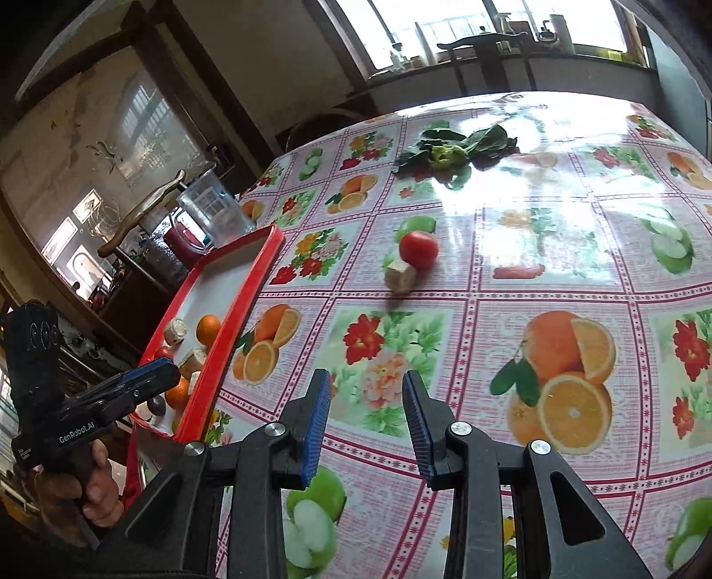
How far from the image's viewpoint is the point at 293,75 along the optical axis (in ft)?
4.037

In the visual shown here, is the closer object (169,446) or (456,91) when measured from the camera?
(169,446)

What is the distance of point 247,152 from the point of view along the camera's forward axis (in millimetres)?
1542

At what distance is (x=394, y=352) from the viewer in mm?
186

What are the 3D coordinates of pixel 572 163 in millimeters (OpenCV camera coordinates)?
(239, -163, 211)

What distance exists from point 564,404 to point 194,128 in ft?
6.593

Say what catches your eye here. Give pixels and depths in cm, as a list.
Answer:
- pale chunk (400, 276): 20.4 cm
- red tomato (418, 249): 20.7 cm
- leafy green vegetable (453, 153): 28.3 cm

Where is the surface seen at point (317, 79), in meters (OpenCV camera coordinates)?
(-0.286, -1.405, 1.251)

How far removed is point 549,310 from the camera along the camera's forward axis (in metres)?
0.150

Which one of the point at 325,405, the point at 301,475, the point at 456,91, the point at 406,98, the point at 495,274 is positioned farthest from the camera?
the point at 406,98

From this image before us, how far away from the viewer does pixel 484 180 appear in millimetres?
264

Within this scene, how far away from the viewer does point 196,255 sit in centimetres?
55.1

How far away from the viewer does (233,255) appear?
1.334 feet

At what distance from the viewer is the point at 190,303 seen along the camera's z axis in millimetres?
398

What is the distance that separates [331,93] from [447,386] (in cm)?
181.5

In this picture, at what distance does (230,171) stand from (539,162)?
1.643 meters

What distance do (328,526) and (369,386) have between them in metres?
0.097

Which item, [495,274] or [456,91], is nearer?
[495,274]
